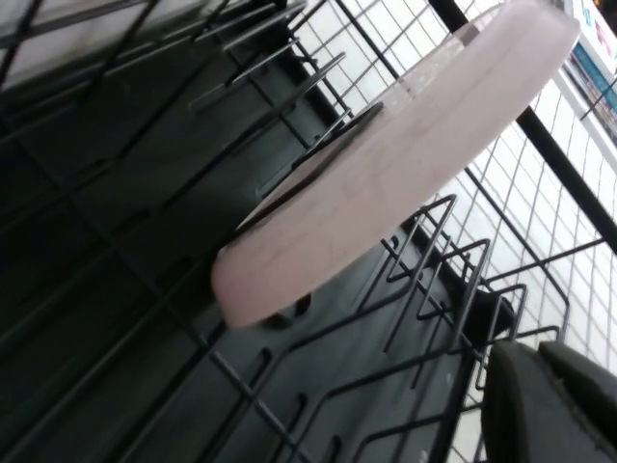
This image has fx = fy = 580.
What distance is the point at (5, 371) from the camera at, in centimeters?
22.0 cm.
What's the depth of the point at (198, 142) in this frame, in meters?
0.325 m.
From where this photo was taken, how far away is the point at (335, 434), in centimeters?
31.1 cm.
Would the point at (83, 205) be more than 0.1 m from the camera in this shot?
Yes.
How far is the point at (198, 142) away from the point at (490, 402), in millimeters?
248 mm.
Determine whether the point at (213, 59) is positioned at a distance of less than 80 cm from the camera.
Yes.
